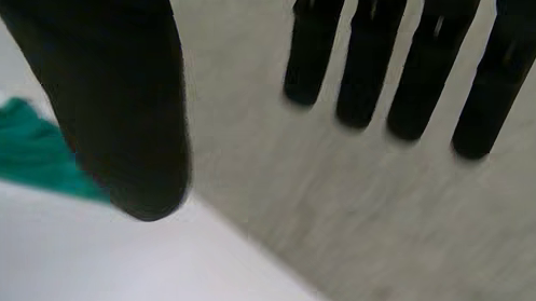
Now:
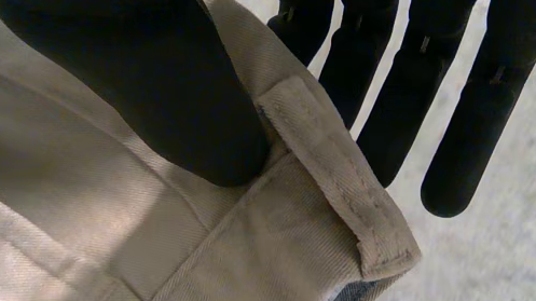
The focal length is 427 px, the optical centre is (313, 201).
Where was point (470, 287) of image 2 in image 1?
[508, 236]
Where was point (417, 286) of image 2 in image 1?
[462, 232]
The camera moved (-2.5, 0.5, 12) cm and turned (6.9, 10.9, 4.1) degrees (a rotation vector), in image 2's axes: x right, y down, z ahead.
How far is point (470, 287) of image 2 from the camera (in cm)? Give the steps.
Match in image 1: (508, 236)
Lens distortion: small
With the camera's turn undone = (508, 236) rotated by (-6.9, -10.9, -4.1) degrees = (422, 274)
Parallax in x = 422 - 470 = -48 px
Pixels from centre = 422 - 313 = 109 px
Depth = (focal length * move right - pixels from centre * move ahead) / parallax = (427 * (-2.5) - 109 * 12) / (-48) = (-1067.5 - 1308) / (-48) = -2375.5 / (-48) = 49.5 cm
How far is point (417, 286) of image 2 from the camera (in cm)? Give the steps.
Match in image 1: (462, 232)
Lens distortion: small
With the camera's turn undone = (462, 232) rotated by (-6.9, -10.9, -4.1) degrees = (381, 274)
Parallax in x = 381 - 417 = -36 px
Pixels from centre = 381 - 313 = 68 px
Depth = (focal length * move right - pixels from centre * move ahead) / parallax = (427 * (-2.5) - 68 * 12) / (-36) = (-1067.5 - 816) / (-36) = -1883.5 / (-36) = 52.3 cm
